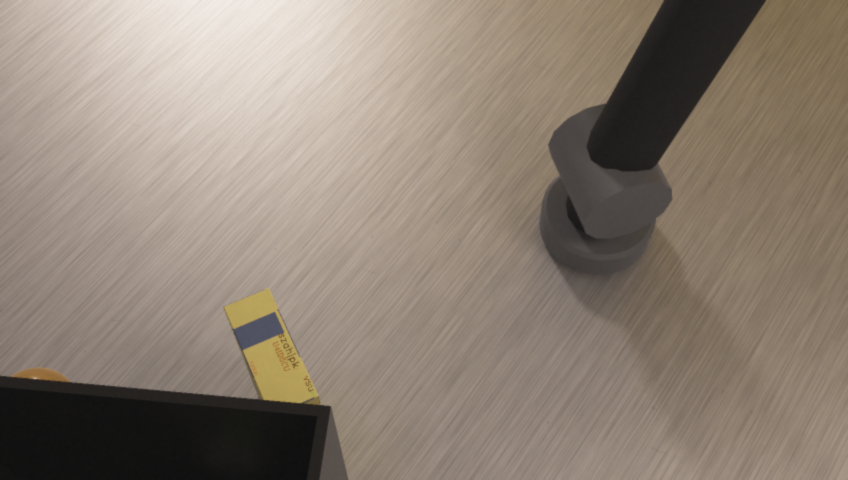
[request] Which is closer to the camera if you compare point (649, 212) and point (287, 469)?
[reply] Point (287, 469)
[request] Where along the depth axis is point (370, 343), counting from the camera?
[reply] 929 millimeters
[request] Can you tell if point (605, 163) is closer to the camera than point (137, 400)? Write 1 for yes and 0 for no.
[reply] 0
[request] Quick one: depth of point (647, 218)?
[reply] 908 millimeters
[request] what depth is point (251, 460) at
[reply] 755 millimeters
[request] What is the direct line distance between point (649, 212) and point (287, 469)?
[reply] 392 millimeters
